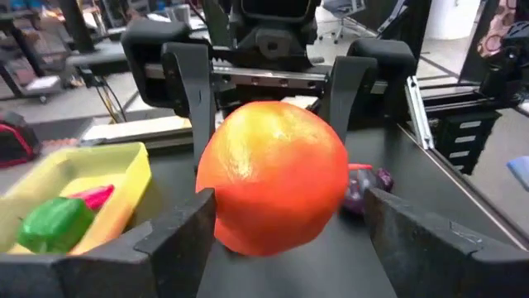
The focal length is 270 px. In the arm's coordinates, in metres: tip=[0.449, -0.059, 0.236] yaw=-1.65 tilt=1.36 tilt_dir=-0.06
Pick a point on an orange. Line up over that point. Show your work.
Orange: at (273, 175)
Spot straight below the gripper: (291, 198)
Offset right in the picture ≈ -0.006 m
Offset up in the picture ≈ 0.000 m
Picture right, in the arm's axes = (cos(yaw), sin(yaw)) = (cos(-1.65), sin(-1.65)) = (-0.079, -0.997)
Picture up, in the arm's axes = (-sin(yaw), cos(yaw)) = (0.997, -0.079)
Move = offset right × picture right + offset up × picture up = -0.006 × (-0.079, -0.997) + 0.000 × (0.997, -0.079) = (0.000, 0.006) m
Goal = tip + move = (0.449, -0.059) + (0.000, 0.006) = (0.449, -0.053) m
Length of the move = √(0.000² + 0.006²) = 0.006 m
Lined up before moving (within 0.02 m)? 0.006 < 0.02, so yes
